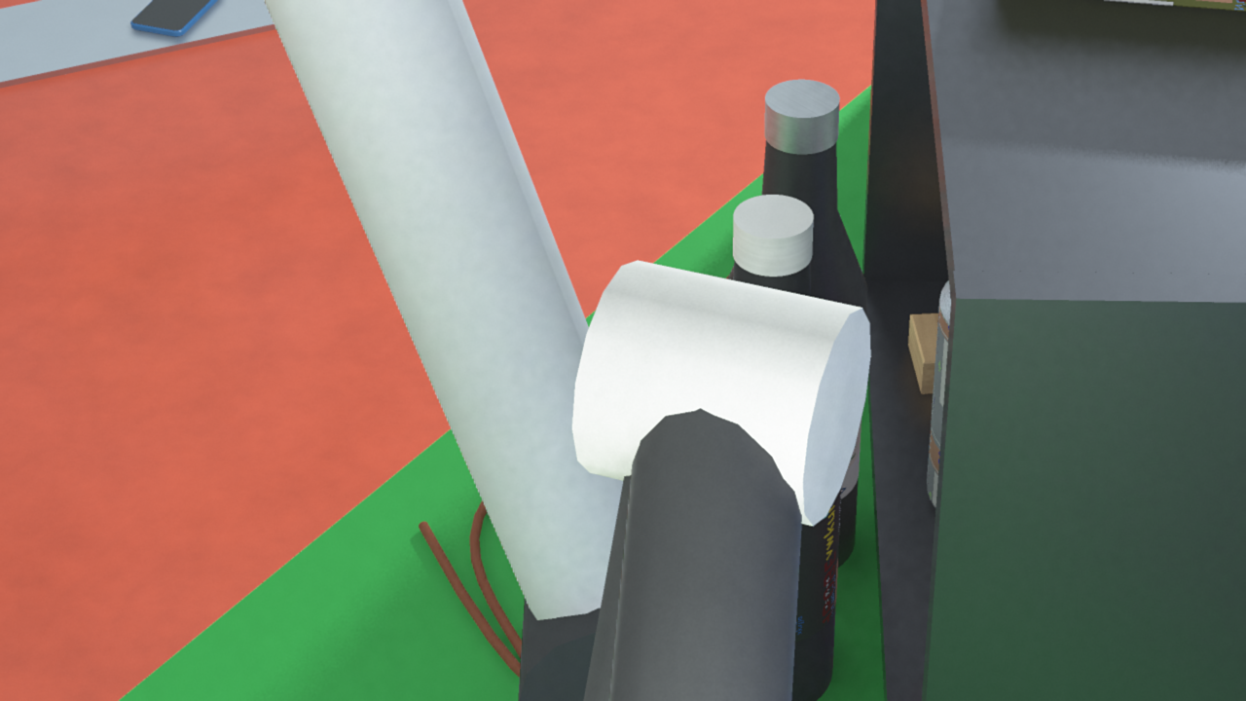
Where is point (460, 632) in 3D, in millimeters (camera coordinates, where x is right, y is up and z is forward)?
(-71, -123, 1140)

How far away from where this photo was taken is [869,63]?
10.002ft

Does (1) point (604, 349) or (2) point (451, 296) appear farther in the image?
(2) point (451, 296)

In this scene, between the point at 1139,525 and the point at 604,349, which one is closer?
the point at 604,349

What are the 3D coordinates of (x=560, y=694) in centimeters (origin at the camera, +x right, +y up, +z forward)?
(-2.2, -12.1, 91.7)

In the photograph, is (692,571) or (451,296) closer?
(692,571)

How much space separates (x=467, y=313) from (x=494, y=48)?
228.5 centimetres

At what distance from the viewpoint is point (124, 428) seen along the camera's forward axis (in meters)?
2.51

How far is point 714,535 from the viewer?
2.107ft

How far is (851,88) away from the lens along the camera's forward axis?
300.5cm

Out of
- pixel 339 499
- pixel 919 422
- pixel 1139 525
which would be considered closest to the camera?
pixel 1139 525

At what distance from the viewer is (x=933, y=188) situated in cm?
129.1

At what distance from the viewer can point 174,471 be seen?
245.7 centimetres

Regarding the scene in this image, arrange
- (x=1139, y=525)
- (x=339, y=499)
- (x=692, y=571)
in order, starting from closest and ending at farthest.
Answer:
(x=692, y=571)
(x=1139, y=525)
(x=339, y=499)

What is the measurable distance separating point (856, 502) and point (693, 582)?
0.54 meters

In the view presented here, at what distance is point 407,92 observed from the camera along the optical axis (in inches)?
31.00

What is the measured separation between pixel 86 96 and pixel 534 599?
7.247 ft

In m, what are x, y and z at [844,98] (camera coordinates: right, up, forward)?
(0.253, 0.287, 2.986)

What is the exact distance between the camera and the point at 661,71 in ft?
9.98

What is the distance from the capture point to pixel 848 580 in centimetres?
116.3

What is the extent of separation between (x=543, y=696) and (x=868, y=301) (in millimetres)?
446

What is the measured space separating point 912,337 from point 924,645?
0.674ft

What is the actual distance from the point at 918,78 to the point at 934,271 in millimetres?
113
